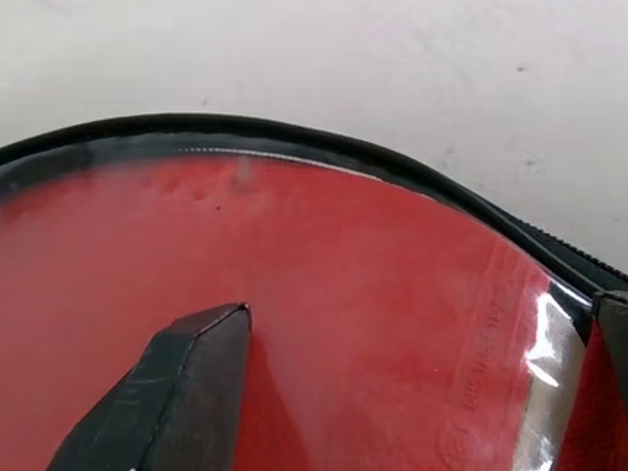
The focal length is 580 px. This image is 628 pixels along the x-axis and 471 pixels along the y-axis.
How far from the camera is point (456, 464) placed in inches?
3.64

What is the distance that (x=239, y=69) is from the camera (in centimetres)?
19.9

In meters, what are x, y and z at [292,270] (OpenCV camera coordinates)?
(-0.004, 0.007, 0.117)

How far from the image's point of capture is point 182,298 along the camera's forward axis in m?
0.118

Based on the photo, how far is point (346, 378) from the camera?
0.103 m

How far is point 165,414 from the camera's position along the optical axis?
0.219 ft

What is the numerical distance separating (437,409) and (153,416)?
51mm

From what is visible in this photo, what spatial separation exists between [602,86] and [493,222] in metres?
0.088

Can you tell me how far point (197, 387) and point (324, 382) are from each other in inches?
1.27

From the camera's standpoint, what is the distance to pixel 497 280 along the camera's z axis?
4.22 inches

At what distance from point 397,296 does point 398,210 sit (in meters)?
0.020

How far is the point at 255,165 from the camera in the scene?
0.134 metres

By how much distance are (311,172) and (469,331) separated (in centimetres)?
5.0

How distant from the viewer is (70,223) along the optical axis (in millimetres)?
134

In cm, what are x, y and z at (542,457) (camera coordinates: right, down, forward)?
(3.7, 3.6, 9.0)

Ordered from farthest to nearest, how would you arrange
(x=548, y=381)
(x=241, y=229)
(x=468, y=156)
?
(x=468, y=156)
(x=241, y=229)
(x=548, y=381)

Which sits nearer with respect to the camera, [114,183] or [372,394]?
[372,394]

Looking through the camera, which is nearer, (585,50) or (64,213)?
(64,213)

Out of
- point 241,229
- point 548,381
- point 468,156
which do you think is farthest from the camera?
point 468,156

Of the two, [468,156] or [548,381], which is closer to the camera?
[548,381]

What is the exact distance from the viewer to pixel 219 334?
9.3cm

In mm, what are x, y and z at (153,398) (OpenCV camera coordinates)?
(-19, 19, 69)

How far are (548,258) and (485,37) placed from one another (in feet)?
0.362
